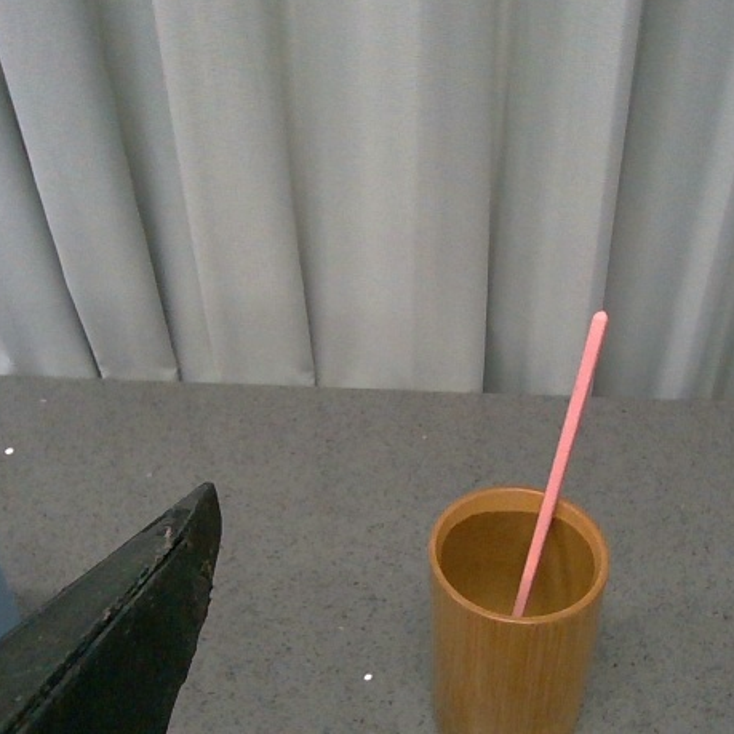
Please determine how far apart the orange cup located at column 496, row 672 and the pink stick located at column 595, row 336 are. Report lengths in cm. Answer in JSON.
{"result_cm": 16.0}

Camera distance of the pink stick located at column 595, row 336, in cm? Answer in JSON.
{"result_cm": 30.5}

